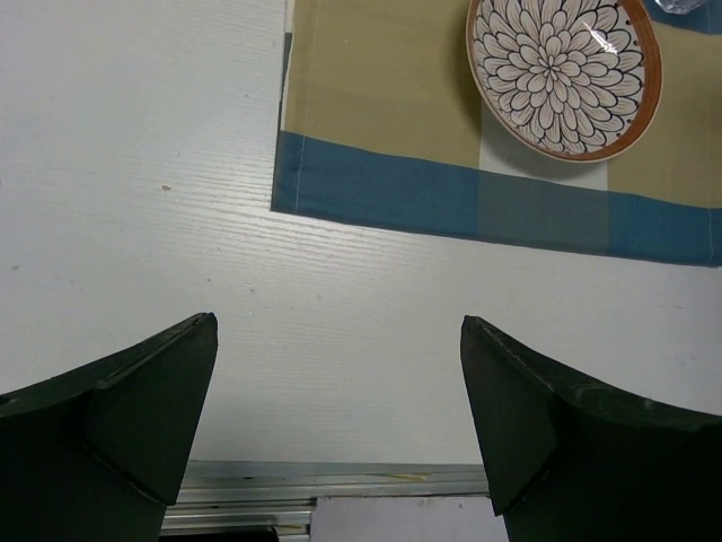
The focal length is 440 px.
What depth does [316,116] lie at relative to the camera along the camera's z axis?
37.5 centimetres

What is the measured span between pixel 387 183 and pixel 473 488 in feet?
0.902

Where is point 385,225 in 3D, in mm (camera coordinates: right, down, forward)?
(28, -43, 381)

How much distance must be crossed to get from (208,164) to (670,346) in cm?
47.1

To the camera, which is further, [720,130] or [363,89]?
[720,130]

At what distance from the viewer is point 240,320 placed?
13.84 inches

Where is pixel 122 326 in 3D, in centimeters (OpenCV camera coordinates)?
(-17.4, 3.9, 33.2)

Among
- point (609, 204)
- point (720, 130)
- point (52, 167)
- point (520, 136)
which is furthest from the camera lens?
point (720, 130)

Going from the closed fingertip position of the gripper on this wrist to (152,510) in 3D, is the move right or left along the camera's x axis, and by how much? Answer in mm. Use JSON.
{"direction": "left", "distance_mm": 42}

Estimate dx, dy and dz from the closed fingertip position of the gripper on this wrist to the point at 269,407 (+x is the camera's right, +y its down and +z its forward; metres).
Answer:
(-0.061, 0.088, 0.202)

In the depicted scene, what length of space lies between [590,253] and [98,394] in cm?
44.4

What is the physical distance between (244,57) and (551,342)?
1.217ft

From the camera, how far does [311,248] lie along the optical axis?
368mm

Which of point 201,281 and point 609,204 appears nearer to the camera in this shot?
point 201,281

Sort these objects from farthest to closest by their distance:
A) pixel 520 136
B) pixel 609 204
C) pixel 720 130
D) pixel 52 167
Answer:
1. pixel 720 130
2. pixel 609 204
3. pixel 520 136
4. pixel 52 167

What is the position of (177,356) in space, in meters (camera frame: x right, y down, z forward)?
(-0.047, 0.022, 0.118)

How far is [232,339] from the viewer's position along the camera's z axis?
0.349 metres

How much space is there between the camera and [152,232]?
0.342m

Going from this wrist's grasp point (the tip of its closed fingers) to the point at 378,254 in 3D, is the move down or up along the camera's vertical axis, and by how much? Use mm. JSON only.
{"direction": "up", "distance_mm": 34}

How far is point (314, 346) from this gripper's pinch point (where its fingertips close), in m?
0.219

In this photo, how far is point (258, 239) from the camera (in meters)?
0.359

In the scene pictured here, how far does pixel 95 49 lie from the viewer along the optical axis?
1.125ft

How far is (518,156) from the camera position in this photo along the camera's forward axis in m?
0.413

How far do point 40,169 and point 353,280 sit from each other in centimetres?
25.4

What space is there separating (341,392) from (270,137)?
219 mm

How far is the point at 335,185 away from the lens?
374 mm
